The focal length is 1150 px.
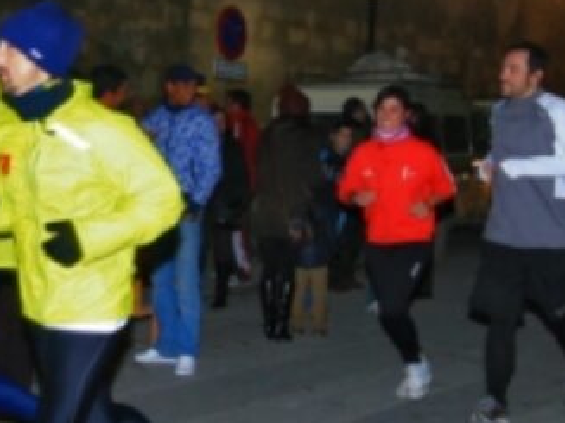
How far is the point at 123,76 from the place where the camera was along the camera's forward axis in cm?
793

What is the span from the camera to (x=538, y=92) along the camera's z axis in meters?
6.90

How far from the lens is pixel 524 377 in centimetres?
842

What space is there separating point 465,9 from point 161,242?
69.3 ft

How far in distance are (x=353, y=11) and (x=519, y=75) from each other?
16.4 m

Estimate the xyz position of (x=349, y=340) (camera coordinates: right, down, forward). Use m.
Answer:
(0.50, 1.02, 9.46)

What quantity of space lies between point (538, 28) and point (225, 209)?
2284 cm

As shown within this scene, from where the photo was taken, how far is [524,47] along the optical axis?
6.68 metres

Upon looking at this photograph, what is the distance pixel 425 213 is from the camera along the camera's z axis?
24.0 feet

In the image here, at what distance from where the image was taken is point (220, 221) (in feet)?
35.1

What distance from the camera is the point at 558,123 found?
6.73 metres

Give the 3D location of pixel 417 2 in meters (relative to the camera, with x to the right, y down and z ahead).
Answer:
(2.75, -4.42, 25.15)

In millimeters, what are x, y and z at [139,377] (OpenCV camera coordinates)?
(-956, 1108, 7678)

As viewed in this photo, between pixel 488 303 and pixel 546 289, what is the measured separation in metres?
0.33

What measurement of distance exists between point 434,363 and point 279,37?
41.5 feet

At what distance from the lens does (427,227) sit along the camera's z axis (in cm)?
734

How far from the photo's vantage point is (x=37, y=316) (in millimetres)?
3729

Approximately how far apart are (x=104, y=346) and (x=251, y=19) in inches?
645
